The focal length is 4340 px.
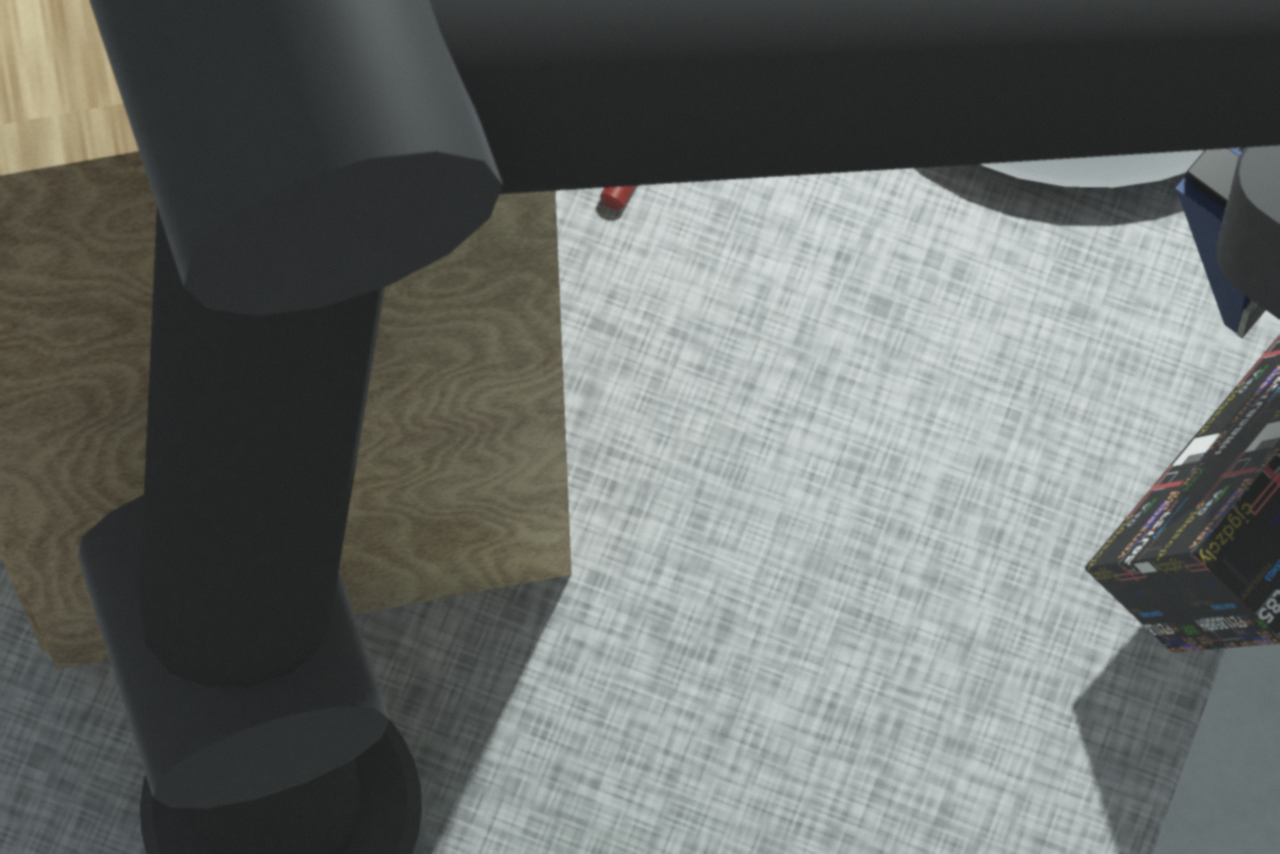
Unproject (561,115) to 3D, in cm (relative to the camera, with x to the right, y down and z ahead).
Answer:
(-1.5, -6.1, 84.5)

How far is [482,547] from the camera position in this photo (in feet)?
4.25

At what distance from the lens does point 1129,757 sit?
4.319ft

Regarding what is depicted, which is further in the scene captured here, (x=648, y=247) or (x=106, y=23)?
(x=648, y=247)

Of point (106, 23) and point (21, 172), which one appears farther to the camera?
point (21, 172)

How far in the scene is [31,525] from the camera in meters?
1.21

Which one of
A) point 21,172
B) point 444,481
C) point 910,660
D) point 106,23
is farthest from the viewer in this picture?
point 910,660

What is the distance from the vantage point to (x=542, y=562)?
1.32 metres

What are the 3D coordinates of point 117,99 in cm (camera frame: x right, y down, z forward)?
(-12.0, -7.5, 99.7)

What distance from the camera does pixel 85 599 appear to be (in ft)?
4.17

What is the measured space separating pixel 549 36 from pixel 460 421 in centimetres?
36.2

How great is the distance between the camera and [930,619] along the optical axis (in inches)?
52.42

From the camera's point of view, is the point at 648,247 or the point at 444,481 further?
the point at 648,247

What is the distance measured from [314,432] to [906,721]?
1.365 ft

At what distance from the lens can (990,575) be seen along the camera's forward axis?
1337mm

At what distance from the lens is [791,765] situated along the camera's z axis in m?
1.31

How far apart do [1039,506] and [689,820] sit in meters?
0.15

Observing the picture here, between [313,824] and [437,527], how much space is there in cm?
10.2

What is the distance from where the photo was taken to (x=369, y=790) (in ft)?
4.19

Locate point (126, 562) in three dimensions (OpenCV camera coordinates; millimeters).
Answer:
(-131, 34, 1105)

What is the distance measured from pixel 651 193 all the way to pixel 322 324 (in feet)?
1.64

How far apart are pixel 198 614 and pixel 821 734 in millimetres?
321

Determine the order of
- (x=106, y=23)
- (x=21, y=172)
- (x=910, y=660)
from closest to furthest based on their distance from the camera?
1. (x=106, y=23)
2. (x=21, y=172)
3. (x=910, y=660)
